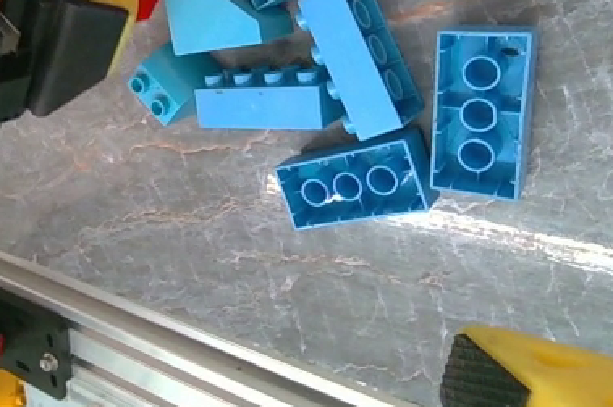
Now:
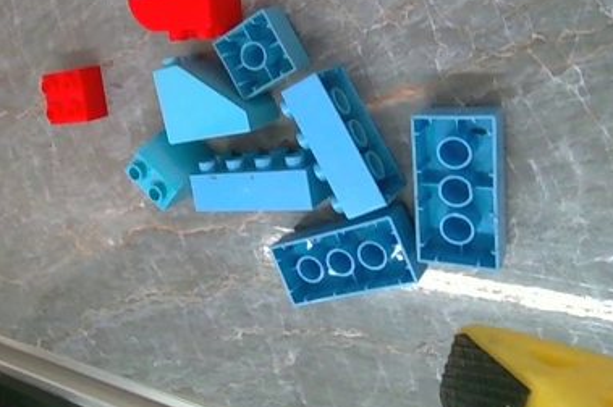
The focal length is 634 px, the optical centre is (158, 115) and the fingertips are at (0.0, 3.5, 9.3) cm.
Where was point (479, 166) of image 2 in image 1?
[506, 90]
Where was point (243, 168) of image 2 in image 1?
[251, 83]
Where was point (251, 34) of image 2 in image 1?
out of view
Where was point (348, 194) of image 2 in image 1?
[362, 115]
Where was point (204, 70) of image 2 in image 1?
out of view
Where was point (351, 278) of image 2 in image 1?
[358, 203]
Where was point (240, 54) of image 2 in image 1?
out of view
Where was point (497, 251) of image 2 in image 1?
[517, 180]
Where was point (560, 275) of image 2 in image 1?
[581, 209]
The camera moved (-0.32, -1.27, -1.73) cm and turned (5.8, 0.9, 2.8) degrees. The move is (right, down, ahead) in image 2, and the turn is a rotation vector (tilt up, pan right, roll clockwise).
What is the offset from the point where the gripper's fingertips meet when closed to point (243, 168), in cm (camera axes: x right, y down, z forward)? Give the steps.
In image 1: (251, 83)
Lens distortion: small
With the camera's turn undone = (251, 83) rotated by (-5.8, -0.9, -2.8) degrees = (241, 143)
Disparity in y = 143 - 168 = -25 px
Pixels from centre = 143 - 115 = 28 px
Depth = (focal length * move down - pixels from centre * move ahead) / disparity = (634 * (-1.27) - 28 * (-1.73)) / (-25) = (-805.18 - (-48.44)) / (-25) = -756.74 / (-25) = 30.3 cm
Right of the camera = (x - centre x) * depth / focal length = (243 - 158) * 30.3 / 634 = 4.1 cm
Down from the camera = (y - centre y) * depth / focal length = (168 - 115) * 30.3 / 634 = 2.5 cm
Offset = (right, down, depth) - fingertips = (4.1, 2.5, 30.3) - (0.0, 3.5, 9.3) = (4.1, -1.0, 21.0) cm
Between the fingers? no
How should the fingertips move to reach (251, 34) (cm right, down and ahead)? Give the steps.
In image 1: out of view, so can't triangulate
Estimated depth: about 30.0 cm
Right of the camera = (x - centre x) * depth / focal length = (251 - 158) * 30.0 / 634 = 4.4 cm
Down from the camera = (y - centre y) * depth / focal length = (34 - 115) * 30.0 / 634 = -3.8 cm
Offset = (right, down, depth) - fingertips = (4.4, -3.8, 30.0) - (0.0, 3.5, 9.3) = (4.4, -7.3, 20.7) cm
Between the fingers? no
